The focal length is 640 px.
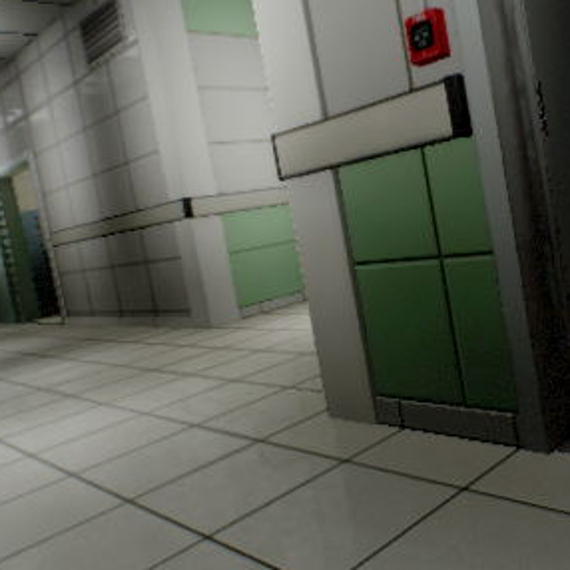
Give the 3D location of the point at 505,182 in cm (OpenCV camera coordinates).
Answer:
(63, -30, 173)

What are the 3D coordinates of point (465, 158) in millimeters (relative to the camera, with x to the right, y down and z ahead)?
(554, -388, 1852)

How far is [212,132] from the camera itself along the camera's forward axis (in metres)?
5.91

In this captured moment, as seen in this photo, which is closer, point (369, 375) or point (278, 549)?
point (278, 549)

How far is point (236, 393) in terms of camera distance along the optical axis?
11.1ft

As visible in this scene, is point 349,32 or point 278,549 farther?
point 349,32

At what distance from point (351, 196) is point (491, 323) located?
2.34 ft

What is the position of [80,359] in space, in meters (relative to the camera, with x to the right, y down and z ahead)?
(-1.53, 0.56, 5.58)

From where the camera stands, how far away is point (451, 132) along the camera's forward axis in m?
1.81

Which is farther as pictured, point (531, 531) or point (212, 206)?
point (212, 206)

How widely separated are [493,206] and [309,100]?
0.88 meters

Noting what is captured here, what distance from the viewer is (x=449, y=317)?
2.04 m

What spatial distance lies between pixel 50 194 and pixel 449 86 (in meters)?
7.31

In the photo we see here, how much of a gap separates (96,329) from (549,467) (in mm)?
6377

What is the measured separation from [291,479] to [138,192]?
4817 millimetres

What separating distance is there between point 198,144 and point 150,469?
3776 millimetres

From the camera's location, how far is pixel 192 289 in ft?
19.6

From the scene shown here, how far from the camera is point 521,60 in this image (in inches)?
68.5

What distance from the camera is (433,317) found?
2101 mm

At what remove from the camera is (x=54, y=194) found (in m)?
8.24

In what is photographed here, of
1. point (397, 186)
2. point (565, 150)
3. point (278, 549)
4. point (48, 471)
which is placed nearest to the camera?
point (278, 549)

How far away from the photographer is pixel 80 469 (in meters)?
2.74

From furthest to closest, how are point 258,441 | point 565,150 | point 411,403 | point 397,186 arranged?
point 258,441 > point 411,403 > point 397,186 > point 565,150
